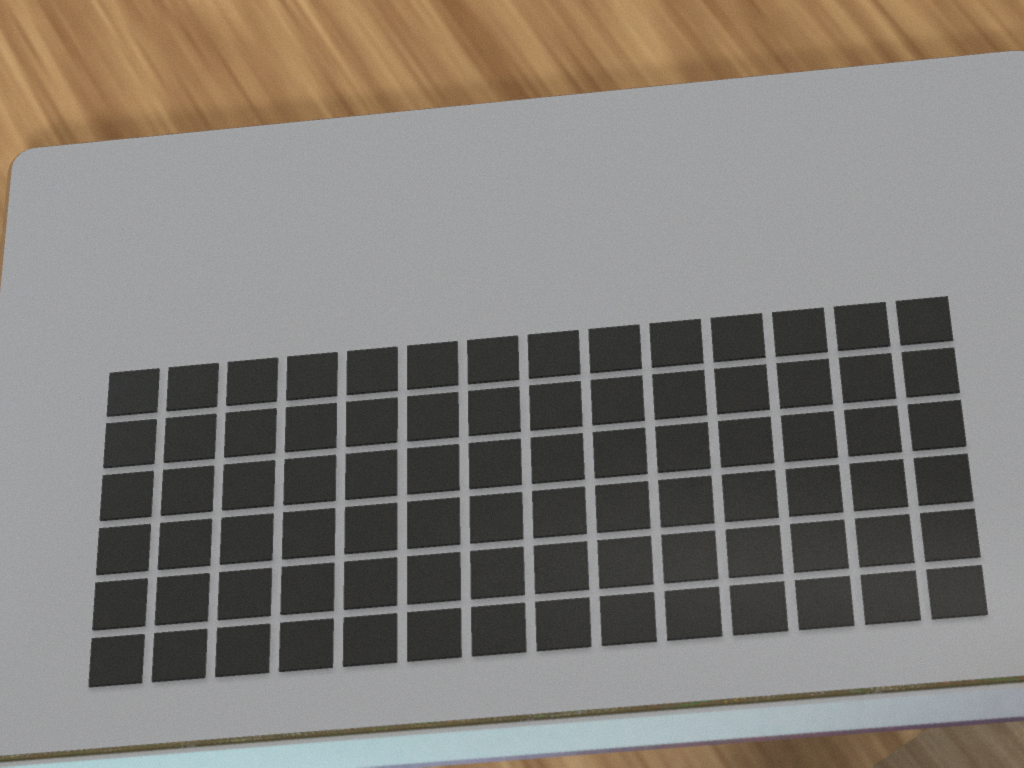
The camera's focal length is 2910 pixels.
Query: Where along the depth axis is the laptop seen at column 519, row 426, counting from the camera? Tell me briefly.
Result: Its depth is about 88.5 cm.
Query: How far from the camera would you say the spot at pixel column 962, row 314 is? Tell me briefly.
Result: Depth: 88.8 cm.
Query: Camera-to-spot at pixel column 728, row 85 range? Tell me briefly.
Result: It's about 94.9 cm away.
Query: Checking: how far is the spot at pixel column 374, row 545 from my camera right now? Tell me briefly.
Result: Estimated at 86.9 cm.
